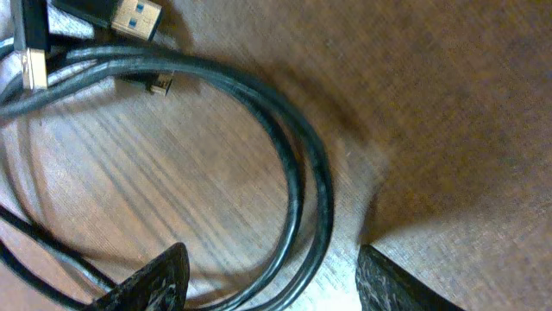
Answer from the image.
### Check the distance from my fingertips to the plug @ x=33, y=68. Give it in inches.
4.3

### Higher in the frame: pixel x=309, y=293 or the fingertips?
the fingertips

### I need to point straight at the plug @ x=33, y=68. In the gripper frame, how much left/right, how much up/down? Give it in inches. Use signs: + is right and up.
-3.4, 2.3

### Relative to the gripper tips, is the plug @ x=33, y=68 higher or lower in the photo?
higher

